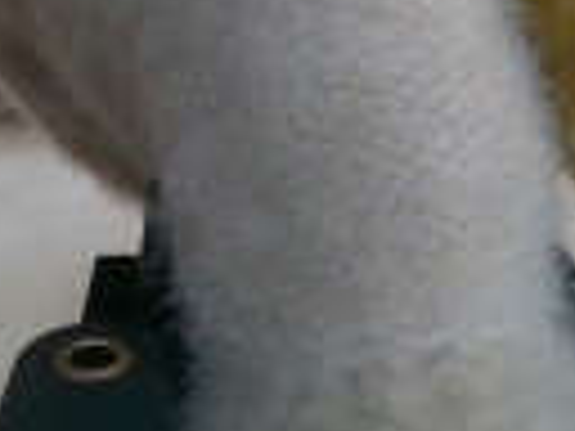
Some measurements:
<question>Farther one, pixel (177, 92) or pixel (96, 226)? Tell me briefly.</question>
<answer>Comparing pixel (177, 92) with pixel (96, 226), the object at greater depth is pixel (96, 226).</answer>
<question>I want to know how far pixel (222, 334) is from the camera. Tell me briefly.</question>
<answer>Measured from the camera, pixel (222, 334) is 7.6 cm away.</answer>
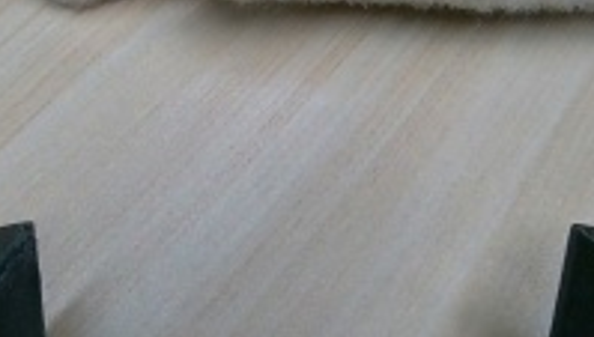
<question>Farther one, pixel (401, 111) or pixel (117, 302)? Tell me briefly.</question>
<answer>Comparing pixel (401, 111) with pixel (117, 302), the object at greater depth is pixel (401, 111).</answer>
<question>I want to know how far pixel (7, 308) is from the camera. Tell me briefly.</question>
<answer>Measured from the camera, pixel (7, 308) is 7.3 cm away.</answer>
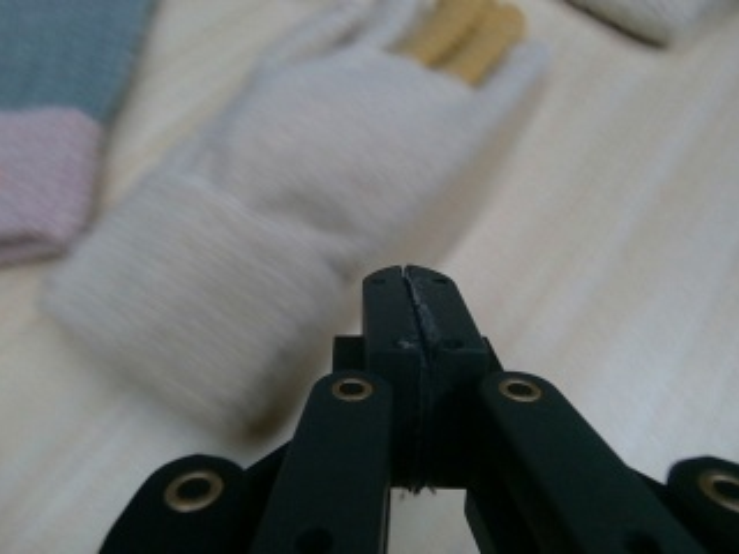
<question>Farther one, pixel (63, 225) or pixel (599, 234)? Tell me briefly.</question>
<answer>Comparing pixel (63, 225) with pixel (599, 234), the object at greater depth is pixel (599, 234).</answer>
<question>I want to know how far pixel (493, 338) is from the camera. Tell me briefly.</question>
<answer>Measured from the camera, pixel (493, 338) is 15.0 cm away.</answer>
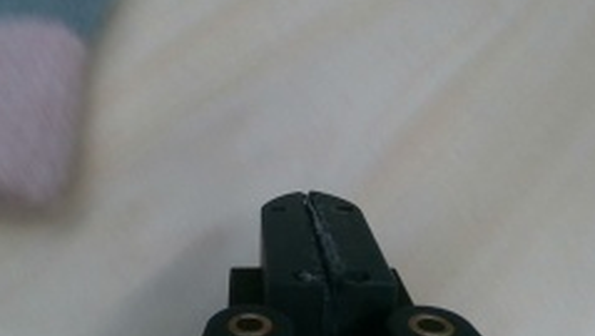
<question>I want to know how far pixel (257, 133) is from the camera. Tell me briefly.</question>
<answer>Measured from the camera, pixel (257, 133) is 15.0 cm away.</answer>
